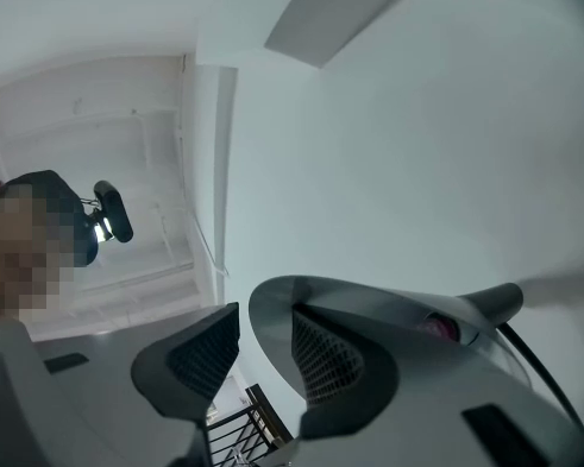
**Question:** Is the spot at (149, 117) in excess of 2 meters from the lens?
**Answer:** no

